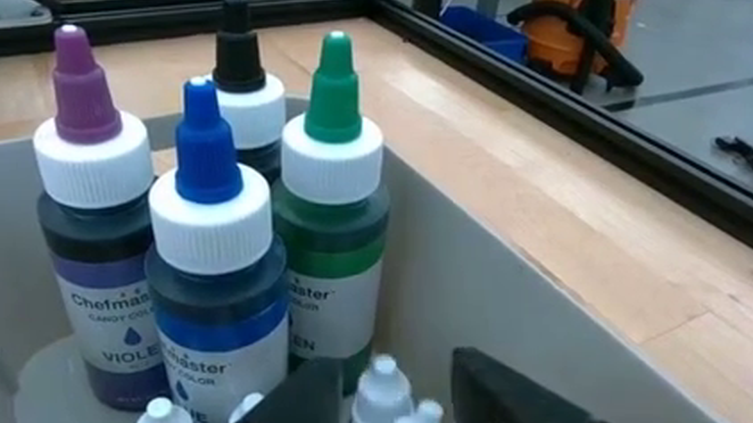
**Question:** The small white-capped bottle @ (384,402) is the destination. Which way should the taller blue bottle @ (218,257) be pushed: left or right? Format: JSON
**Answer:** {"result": "right"}

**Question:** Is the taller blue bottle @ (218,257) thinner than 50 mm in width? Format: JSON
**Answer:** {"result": true}

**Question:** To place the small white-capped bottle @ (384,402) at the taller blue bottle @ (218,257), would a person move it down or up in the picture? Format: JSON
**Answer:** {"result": "up"}

